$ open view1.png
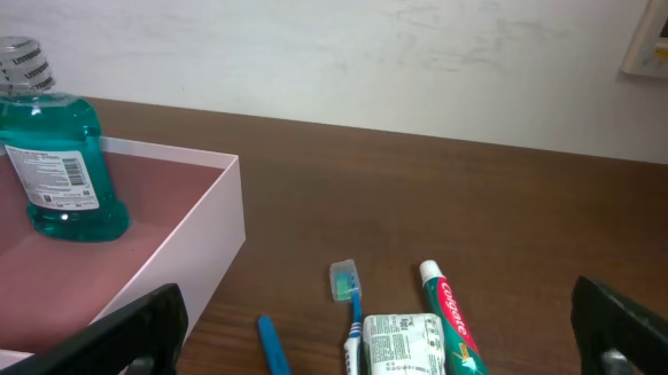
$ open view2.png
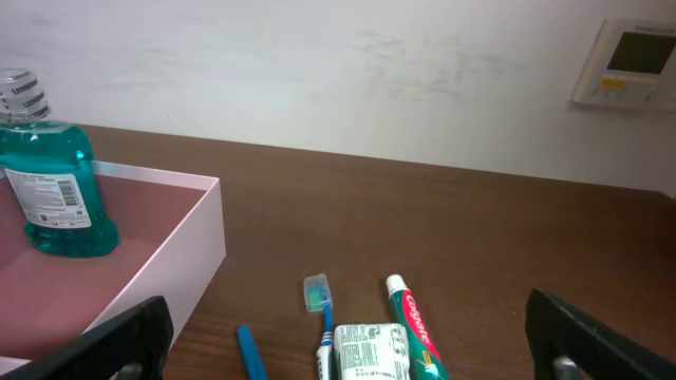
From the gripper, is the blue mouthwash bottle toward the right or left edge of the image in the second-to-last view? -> Left.
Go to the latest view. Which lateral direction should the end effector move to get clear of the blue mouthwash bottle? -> Right.
